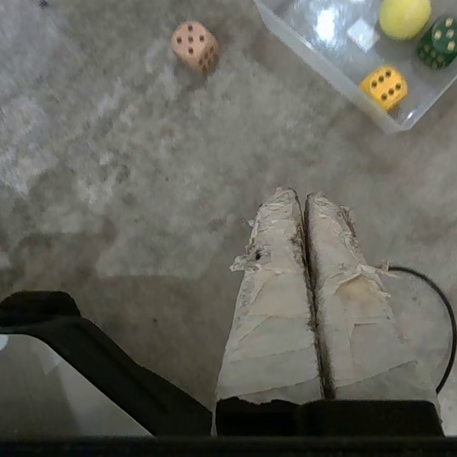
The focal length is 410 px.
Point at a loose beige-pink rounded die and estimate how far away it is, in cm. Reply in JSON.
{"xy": [195, 44], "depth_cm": 54.4}
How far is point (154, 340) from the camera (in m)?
0.59
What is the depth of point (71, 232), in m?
0.60
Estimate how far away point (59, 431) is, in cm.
34.8
